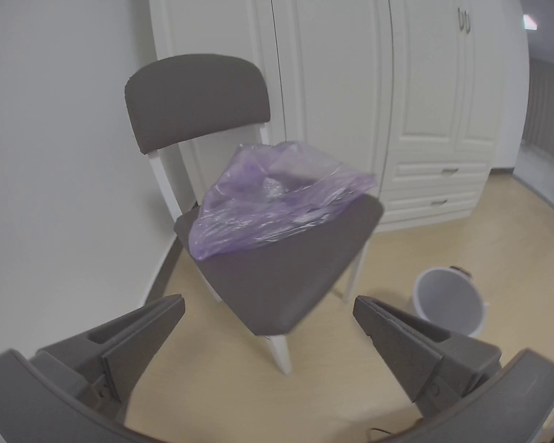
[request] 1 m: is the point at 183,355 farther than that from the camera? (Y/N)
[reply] N
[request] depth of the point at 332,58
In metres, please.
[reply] That's 0.456 m.
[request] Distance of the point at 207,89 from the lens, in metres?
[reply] The depth is 0.362 m.
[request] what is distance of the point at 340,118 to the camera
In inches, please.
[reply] Looks like 22.8 in.
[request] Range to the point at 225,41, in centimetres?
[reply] Estimated at 41.1 cm.
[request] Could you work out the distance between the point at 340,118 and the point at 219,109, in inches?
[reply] It's about 16.3 in.
